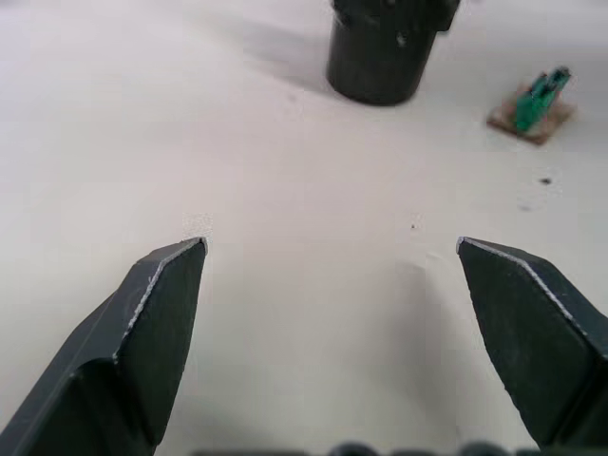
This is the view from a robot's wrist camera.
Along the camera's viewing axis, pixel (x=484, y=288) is 87 mm out.
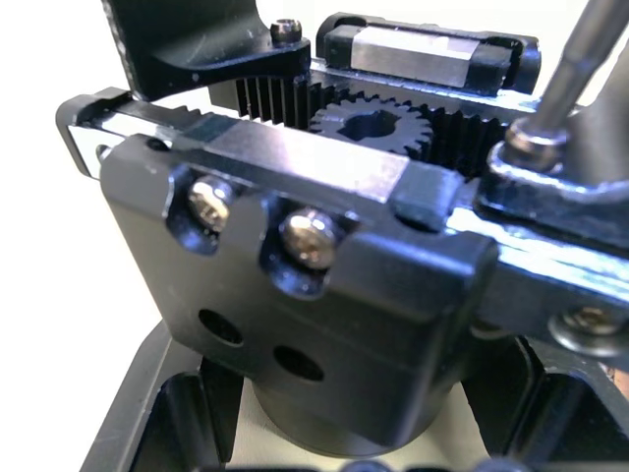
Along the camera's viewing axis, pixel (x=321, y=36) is 74 mm out.
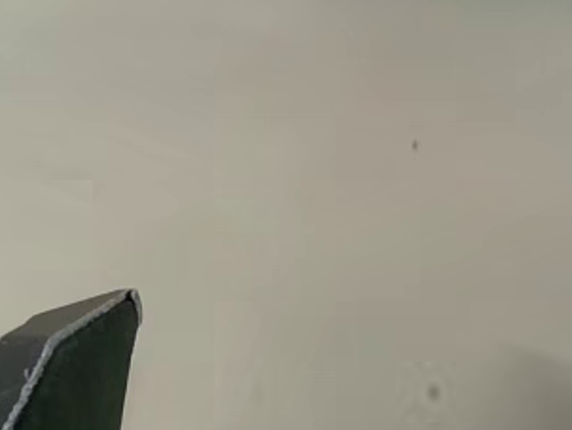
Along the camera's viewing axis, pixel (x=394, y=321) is 128 mm out.
